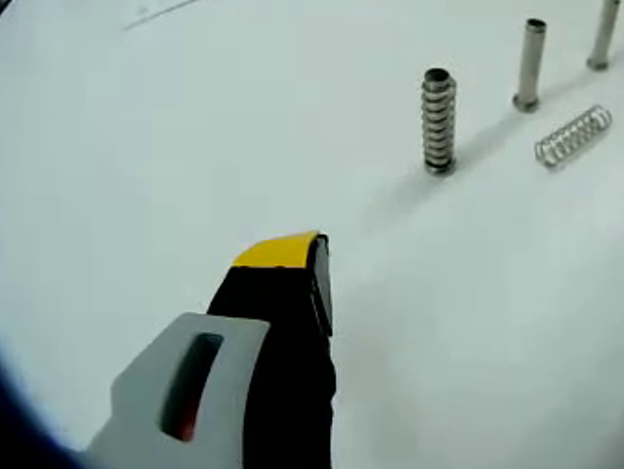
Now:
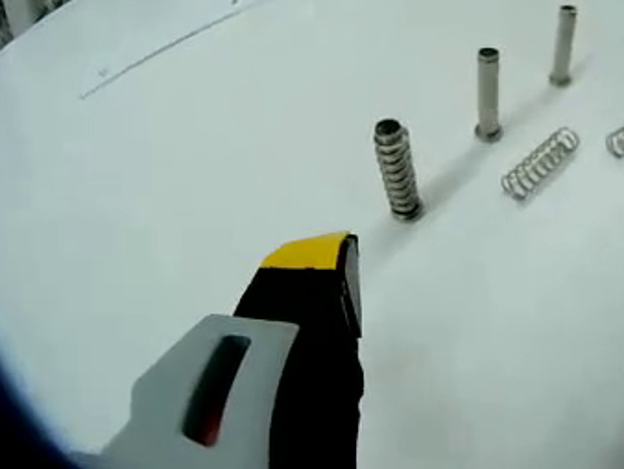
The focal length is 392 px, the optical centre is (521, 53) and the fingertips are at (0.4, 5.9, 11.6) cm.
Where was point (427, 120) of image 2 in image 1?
[466, 86]
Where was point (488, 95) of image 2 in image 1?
[531, 63]
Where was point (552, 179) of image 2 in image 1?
[582, 153]
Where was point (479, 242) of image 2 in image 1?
[506, 206]
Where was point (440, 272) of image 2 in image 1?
[465, 228]
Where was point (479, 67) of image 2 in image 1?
[525, 36]
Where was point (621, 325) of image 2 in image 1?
out of view
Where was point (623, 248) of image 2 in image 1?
out of view
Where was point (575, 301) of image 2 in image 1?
[595, 273]
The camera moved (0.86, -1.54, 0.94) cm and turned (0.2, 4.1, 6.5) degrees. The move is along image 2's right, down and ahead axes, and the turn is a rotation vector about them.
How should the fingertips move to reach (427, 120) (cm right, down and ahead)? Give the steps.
Match in image 1: (466, 86)
Lens distortion: small
Without the rotation = (466, 86) rotated by (-0.2, -4.1, -6.5) degrees = (441, 95)
Disparity in y = 95 - 120 = -25 px
Pixels from centre = 95 - 53 = 42 px
Depth = (focal length * move down - pixels from centre * move ahead) / disparity = (392 * (-1.54) - 42 * 0.94) / (-25) = (-603.68 - 39.48) / (-25) = -643.16 / (-25) = 25.7 cm
Right of the camera ≈ -6.4 cm
Down from the camera ≈ 4.6 cm
Offset = (right, down, depth) - fingertips = (-6.4, 4.6, 25.7) - (0.4, 5.9, 11.6) = (-6.8, -1.3, 14.1) cm
Between the fingers? no
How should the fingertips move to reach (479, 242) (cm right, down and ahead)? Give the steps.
Match in image 1: (506, 206)
Lens distortion: too large to triangulate
Depth by eye ≈ 17.4 cm
Right of the camera ≈ -2.1 cm
Down from the camera ≈ 9.2 cm
Offset = (right, down, depth) - fingertips = (-2.1, 9.2, 17.4) - (0.4, 5.9, 11.6) = (-2.5, 3.3, 5.8) cm
Between the fingers? no
